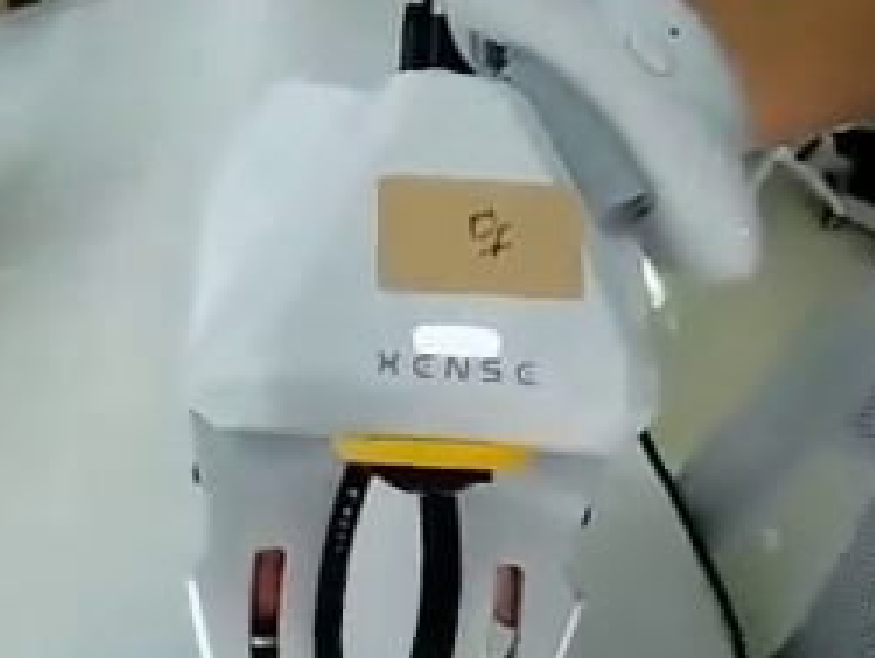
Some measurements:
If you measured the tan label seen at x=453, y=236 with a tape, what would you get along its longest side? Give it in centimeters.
around 2.5 cm

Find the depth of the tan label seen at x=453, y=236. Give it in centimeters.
around 8.5 cm

